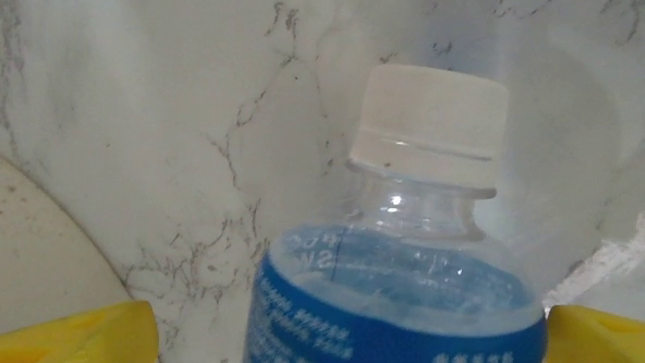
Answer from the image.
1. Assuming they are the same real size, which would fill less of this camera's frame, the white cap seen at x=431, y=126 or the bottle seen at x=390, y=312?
The white cap.
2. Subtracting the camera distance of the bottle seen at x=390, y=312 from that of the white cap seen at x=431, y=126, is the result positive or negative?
Positive.
